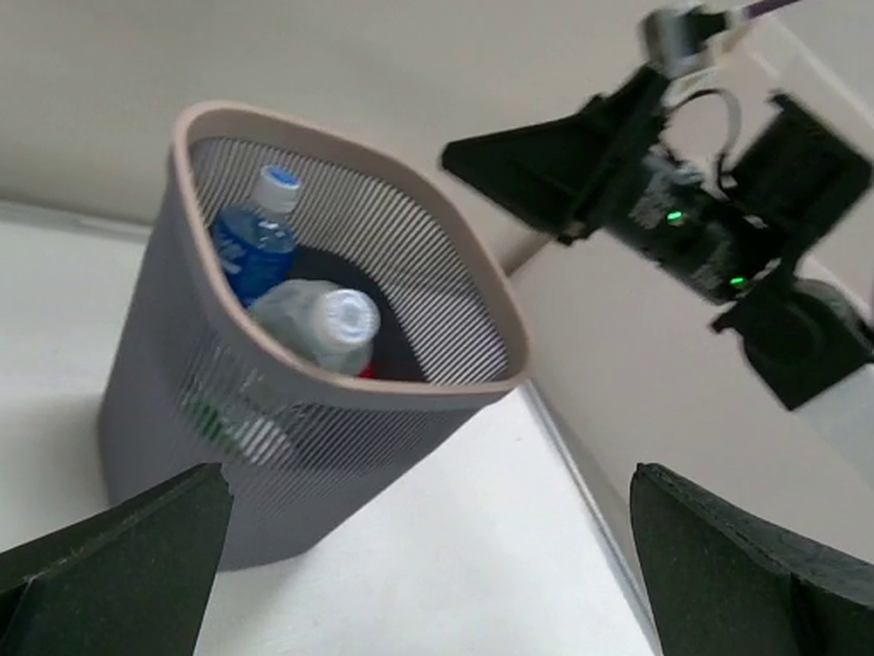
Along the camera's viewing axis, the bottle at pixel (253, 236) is 486 millimeters out.
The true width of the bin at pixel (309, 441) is 255 millimeters.
